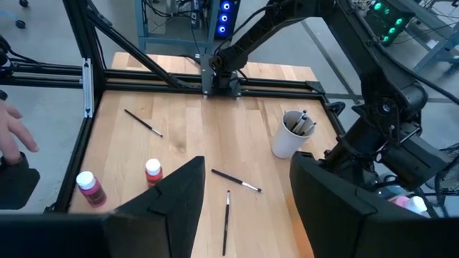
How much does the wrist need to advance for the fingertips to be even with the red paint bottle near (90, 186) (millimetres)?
256 mm from the fingertips.

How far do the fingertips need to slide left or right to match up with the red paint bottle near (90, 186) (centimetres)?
My estimate is 26.1 cm left.

